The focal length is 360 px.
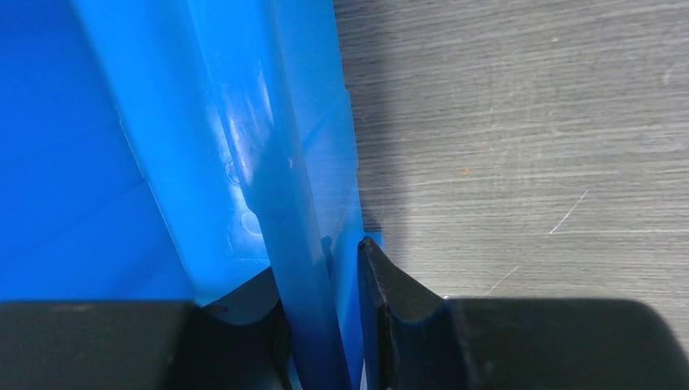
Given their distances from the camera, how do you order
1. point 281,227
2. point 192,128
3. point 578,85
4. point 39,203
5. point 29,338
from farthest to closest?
point 192,128
point 39,203
point 578,85
point 281,227
point 29,338

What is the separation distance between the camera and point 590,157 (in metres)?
0.158

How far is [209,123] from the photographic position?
201 mm

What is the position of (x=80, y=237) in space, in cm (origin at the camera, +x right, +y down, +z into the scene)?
(-14.0, 2.3, 18.4)

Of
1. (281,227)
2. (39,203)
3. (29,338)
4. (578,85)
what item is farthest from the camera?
(39,203)

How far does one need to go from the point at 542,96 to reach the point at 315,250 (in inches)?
4.96

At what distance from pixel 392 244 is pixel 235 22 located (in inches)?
6.12

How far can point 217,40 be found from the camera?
6.5 centimetres

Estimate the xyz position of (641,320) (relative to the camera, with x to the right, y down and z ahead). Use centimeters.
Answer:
(2.7, 1.2, 3.2)

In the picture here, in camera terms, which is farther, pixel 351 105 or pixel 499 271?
pixel 499 271

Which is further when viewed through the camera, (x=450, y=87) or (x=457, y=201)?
(x=457, y=201)

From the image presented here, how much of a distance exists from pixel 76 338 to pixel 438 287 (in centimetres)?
19.9

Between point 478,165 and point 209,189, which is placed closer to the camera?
point 478,165

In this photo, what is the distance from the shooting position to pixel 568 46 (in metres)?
0.140

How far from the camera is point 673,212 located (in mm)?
162

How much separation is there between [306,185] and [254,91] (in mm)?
23

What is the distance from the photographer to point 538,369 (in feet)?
0.097

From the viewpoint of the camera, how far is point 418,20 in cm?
14.5

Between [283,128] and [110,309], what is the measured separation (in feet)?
0.154

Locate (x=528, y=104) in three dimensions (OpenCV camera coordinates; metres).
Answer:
(0.079, -0.039, 0.152)

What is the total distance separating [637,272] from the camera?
0.590 ft

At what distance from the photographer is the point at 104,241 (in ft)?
0.645

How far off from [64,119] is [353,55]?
15.3 centimetres
